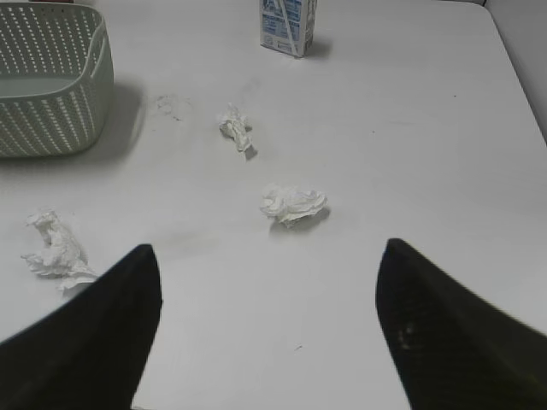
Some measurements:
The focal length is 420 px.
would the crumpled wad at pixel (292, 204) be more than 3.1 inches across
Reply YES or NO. NO.
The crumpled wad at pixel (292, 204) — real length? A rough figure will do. 2 inches.
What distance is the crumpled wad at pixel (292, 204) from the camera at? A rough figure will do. 15 inches.
